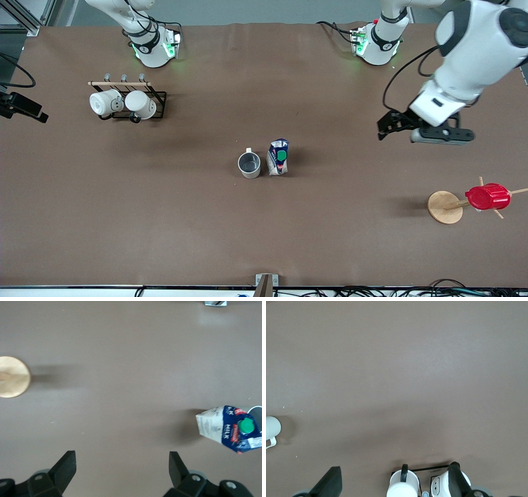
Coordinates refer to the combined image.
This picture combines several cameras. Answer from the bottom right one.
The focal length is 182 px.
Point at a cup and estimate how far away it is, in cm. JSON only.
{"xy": [266, 429], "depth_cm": 57.2}
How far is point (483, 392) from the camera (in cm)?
59.0
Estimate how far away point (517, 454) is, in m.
0.612
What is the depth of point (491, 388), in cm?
58.7
